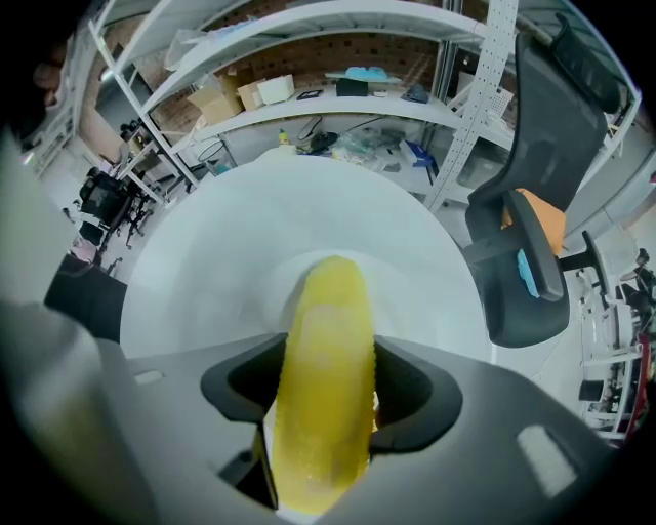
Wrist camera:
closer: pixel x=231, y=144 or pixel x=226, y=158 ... pixel x=226, y=158
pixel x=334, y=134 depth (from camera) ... 100.1 centimeters
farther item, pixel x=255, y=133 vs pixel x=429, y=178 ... pixel x=255, y=133
